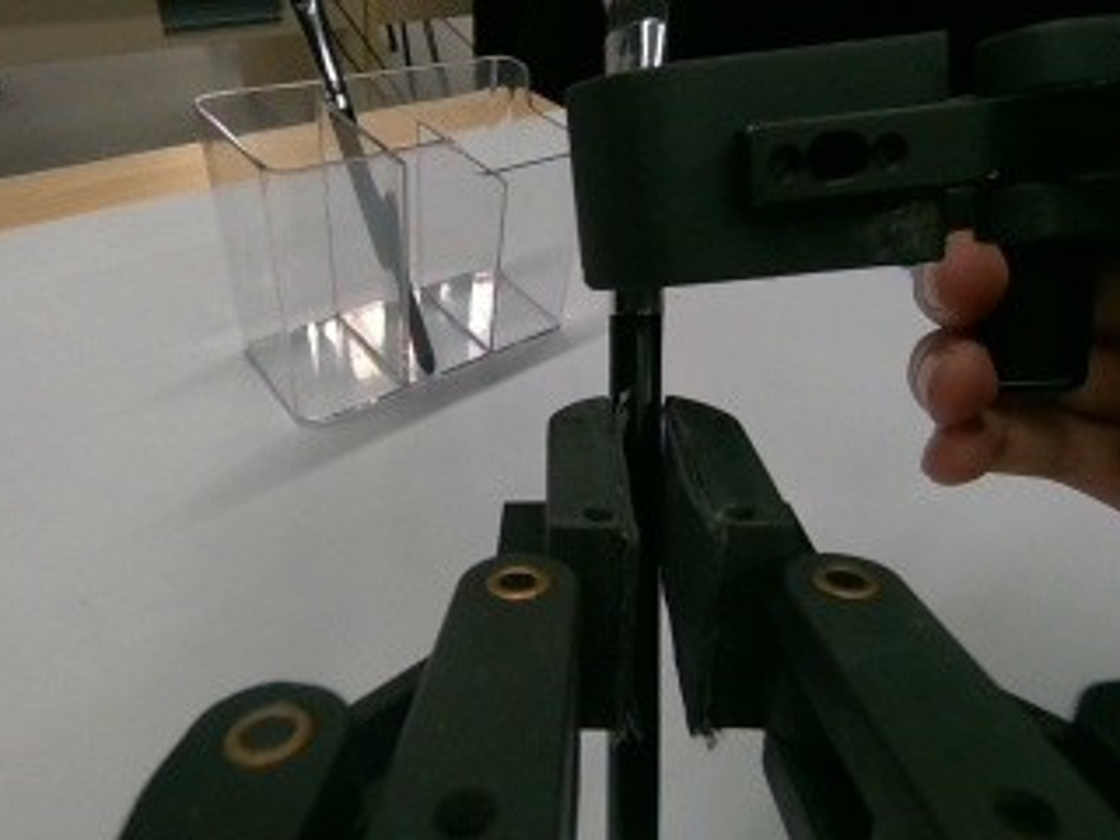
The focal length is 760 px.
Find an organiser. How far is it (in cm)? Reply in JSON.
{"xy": [397, 215], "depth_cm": 24.6}
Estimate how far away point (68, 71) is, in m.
1.862
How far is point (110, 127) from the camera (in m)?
1.672
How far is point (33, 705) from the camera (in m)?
0.196
